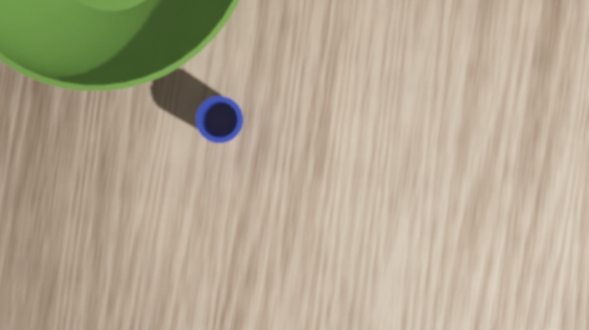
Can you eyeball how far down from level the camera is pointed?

84°

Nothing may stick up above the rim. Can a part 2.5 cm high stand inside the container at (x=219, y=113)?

Yes

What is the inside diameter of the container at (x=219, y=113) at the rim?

2.5 cm

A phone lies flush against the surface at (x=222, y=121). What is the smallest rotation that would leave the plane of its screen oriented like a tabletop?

0°

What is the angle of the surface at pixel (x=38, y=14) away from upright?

54°

